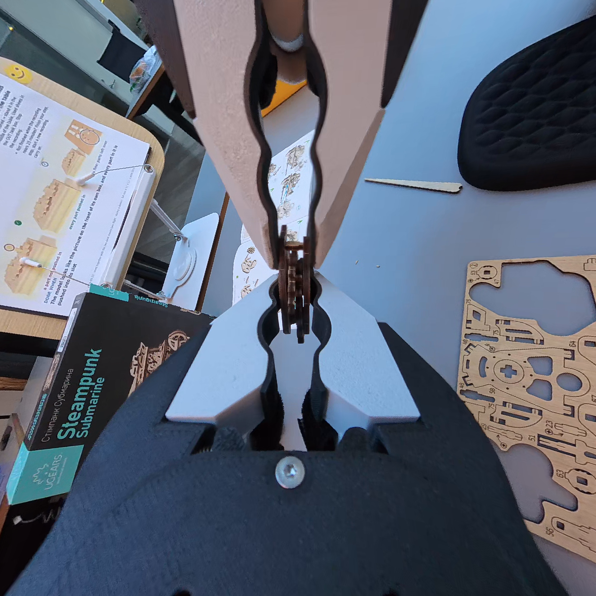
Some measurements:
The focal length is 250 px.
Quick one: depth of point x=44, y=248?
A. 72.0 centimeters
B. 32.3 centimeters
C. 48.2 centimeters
B.
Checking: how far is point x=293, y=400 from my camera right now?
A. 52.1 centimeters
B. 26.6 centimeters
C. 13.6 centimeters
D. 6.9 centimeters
B.
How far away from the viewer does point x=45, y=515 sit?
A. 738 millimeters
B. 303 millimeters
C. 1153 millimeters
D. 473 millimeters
C.
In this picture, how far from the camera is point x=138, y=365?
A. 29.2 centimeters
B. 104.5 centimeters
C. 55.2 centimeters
A.
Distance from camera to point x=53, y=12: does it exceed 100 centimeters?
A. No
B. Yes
B.
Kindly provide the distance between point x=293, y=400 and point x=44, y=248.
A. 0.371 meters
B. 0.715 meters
A.
